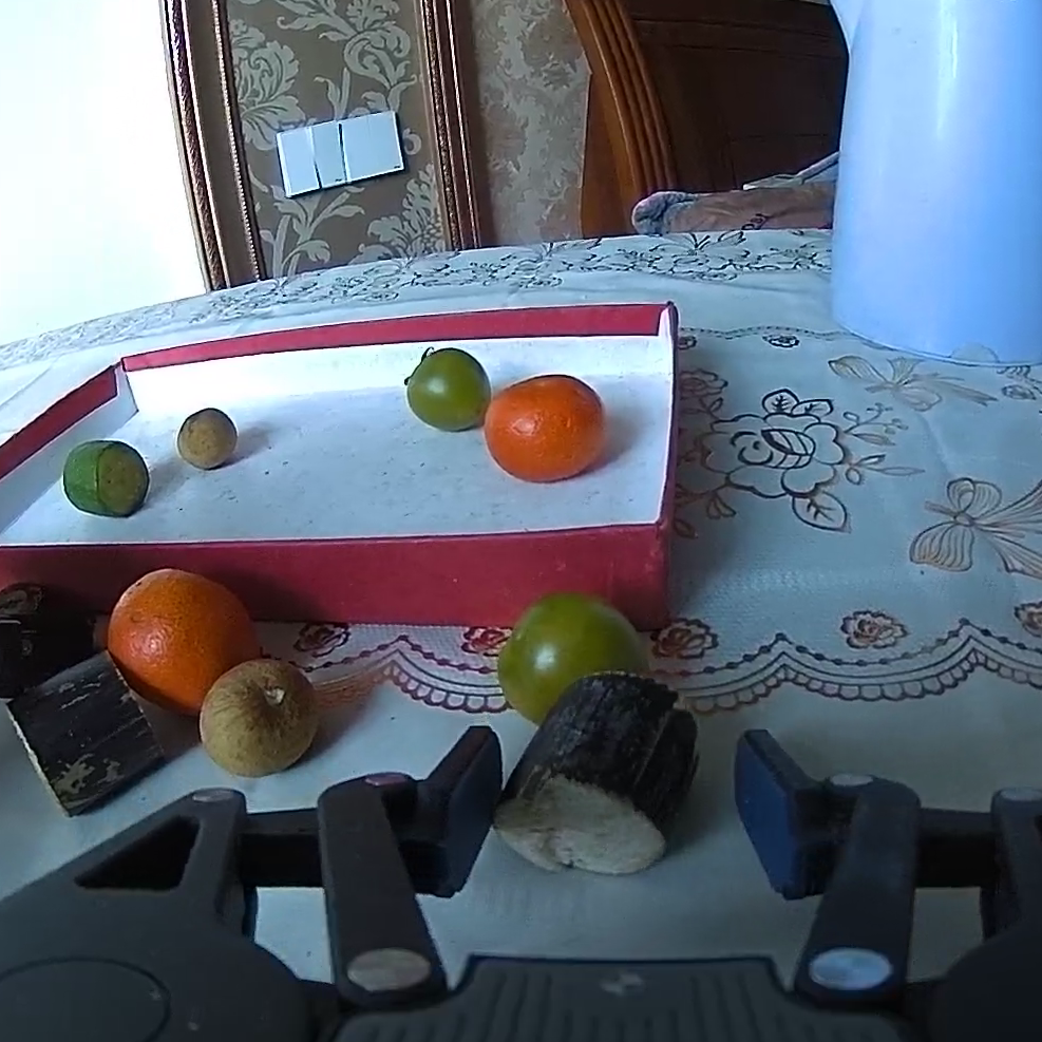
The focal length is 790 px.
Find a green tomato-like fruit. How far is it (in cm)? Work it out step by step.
Pixel: (564, 639)
Endpoints: (498, 680), (627, 620)
Apparent size = √((627 - 498)² + (680 - 620)²) = 142 px
Physical size ≈ 3.3 cm
Depth = focal length × physical size / apparent size = 790 × 3.3 / 142 = 18.4 cm
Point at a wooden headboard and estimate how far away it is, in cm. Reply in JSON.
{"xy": [709, 86], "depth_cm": 119.4}
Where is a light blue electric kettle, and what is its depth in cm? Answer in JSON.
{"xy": [968, 229], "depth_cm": 34.5}
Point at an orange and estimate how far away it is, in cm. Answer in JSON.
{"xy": [182, 629], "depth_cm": 17.5}
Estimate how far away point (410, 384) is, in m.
0.313
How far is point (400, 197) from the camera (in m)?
0.990
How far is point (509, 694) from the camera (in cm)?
17.9
